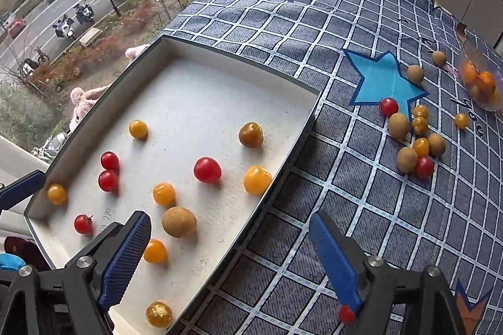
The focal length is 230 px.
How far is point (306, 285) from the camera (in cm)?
16.6
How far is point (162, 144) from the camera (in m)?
0.23
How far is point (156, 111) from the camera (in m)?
0.25
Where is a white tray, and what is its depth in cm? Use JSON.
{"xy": [275, 150], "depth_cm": 21.7}
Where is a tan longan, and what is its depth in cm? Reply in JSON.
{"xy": [179, 221], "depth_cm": 17.6}
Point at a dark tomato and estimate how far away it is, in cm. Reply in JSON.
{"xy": [251, 134], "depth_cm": 20.7}
